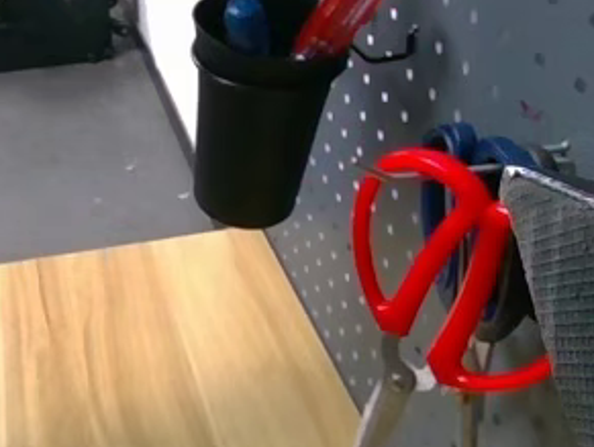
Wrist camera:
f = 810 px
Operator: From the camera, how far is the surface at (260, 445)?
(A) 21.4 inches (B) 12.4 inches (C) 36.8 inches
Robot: A
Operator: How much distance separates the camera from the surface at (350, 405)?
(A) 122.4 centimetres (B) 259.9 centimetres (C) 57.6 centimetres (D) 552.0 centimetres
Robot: C
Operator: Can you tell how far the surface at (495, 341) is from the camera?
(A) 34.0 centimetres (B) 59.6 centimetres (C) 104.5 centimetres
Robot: A
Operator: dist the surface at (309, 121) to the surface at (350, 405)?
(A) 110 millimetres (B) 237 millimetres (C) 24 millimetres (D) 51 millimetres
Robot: B
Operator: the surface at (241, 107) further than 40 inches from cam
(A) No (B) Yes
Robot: A
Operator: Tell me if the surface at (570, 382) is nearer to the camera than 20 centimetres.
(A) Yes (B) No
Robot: A
